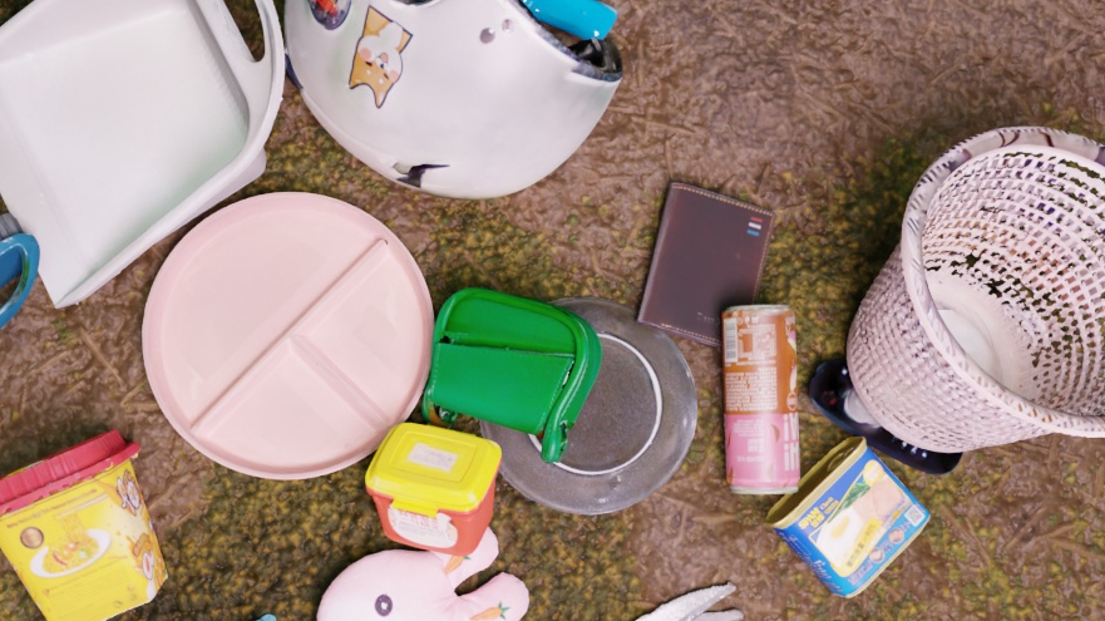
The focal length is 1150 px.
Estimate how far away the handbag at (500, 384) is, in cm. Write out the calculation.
Edges: (433, 330), (593, 384)
True span ≈ 13.1 cm
Span in the image = √((593 − 433)² + (384 − 330)²) = 169 px
Depth = focal length × true span / span in the image = 1150 × 13.1 / 169 = 89.1 cm
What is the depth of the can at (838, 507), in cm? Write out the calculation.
Edges: (803, 561), (895, 475)
True span ≈ 10.0 cm
Span in the image = √((895 − 803)² + (561 − 475)²) = 126 px
Depth = focal length × true span / span in the image = 1150 × 10.0 / 126 = 91.3 cm
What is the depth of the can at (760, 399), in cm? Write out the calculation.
Edges: (758, 304), (764, 494)
True span ≈ 15.0 cm
Span in the image = √((764 − 758)² + (494 − 304)²) = 190 px
Depth = focal length × true span / span in the image = 1150 × 15.0 / 190 = 90.8 cm
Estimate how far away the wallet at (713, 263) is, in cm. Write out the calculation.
Edges: (724, 195), (689, 338)
True span ≈ 12.1 cm
Span in the image = √((724 − 689)² + (338 − 195)²) = 147 px
Depth = focal length × true span / span in the image = 1150 × 12.1 / 147 = 94.7 cm
